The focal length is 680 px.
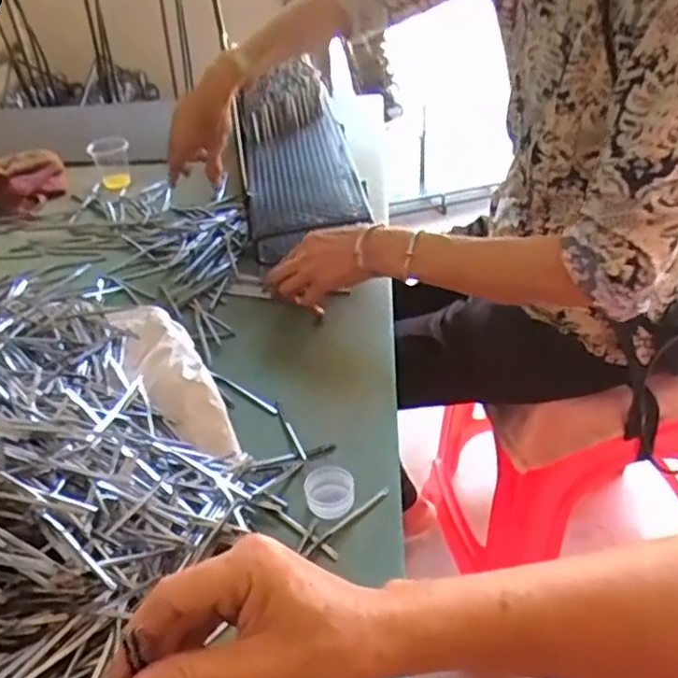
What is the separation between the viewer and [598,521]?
1279 mm

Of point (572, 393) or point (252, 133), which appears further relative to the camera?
point (252, 133)

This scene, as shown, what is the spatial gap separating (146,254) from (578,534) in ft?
3.042

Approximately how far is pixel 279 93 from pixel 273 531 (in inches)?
29.86

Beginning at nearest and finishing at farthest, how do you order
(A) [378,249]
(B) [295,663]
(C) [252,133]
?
(B) [295,663] < (A) [378,249] < (C) [252,133]

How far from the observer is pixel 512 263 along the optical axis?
0.635m

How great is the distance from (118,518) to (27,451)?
8.4 cm

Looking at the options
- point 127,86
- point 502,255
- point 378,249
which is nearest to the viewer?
point 502,255

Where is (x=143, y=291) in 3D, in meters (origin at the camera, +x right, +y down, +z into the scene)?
(-0.244, -0.059, 0.851)

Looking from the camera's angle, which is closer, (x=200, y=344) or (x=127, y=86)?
(x=200, y=344)

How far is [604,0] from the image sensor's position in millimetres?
600

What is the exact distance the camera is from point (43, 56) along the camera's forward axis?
1874mm

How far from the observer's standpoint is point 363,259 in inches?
28.23

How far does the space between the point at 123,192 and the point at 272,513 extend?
743 millimetres

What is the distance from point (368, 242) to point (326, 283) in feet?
0.245

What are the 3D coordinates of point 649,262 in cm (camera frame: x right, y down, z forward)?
(26.8, -6.6, 58.9)

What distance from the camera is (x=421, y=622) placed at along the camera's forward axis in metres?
0.314

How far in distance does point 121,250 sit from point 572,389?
0.631m

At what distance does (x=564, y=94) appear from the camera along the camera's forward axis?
0.683 meters

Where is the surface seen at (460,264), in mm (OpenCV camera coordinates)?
(118, -72, 664)

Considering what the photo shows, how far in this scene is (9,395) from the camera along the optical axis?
0.604 meters

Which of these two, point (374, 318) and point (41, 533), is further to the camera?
point (374, 318)

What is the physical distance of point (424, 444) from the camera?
135.5 centimetres
